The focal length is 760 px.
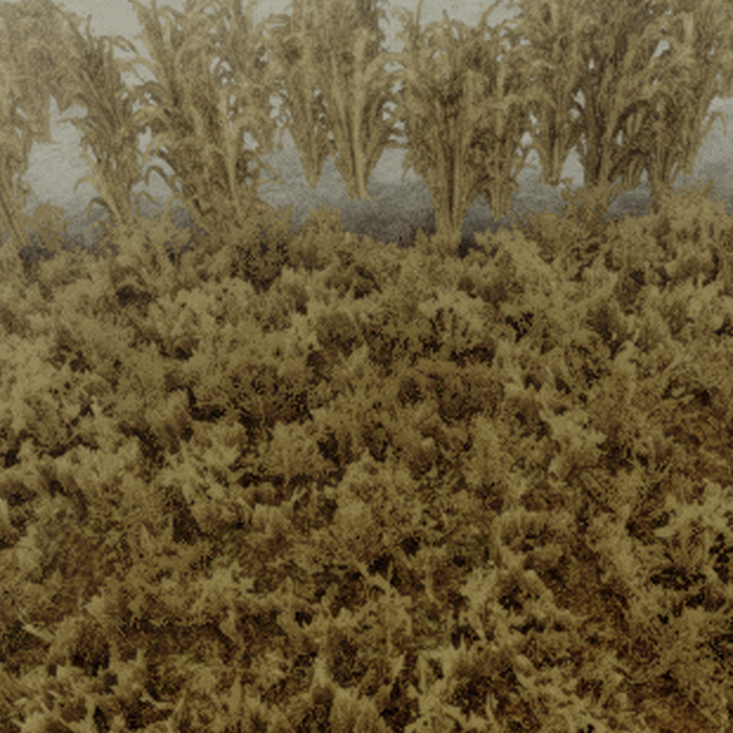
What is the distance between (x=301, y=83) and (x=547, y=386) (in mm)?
3932

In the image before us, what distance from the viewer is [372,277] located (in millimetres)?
6750

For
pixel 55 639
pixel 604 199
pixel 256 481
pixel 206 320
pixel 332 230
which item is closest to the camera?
pixel 55 639

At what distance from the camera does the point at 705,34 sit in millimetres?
6635

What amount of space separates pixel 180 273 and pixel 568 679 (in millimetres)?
4517

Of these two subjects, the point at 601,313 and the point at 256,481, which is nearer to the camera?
the point at 256,481

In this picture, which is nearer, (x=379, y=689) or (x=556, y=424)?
(x=379, y=689)

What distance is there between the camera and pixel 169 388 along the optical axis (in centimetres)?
605

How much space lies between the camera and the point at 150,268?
666cm

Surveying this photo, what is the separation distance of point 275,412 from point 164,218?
210 centimetres

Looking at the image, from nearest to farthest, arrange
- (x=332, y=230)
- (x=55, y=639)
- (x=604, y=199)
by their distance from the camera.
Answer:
(x=55, y=639) < (x=604, y=199) < (x=332, y=230)

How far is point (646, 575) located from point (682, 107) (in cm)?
402

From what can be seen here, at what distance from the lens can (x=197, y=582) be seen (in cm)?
440

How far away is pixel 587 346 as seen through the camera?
17.7 feet

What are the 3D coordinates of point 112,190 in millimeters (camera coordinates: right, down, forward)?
(-2344, -1643, 6753)

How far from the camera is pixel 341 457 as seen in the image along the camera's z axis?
17.4ft

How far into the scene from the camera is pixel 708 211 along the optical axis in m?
6.14

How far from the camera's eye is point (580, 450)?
5.04m

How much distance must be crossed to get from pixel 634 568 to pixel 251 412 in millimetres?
2752

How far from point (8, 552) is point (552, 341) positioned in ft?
12.6

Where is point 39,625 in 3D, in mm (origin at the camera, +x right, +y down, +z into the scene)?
(-1973, 1519, 4737)

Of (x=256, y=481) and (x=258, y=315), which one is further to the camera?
(x=258, y=315)

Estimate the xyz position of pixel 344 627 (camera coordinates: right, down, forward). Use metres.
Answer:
(-0.13, 1.42, 4.45)
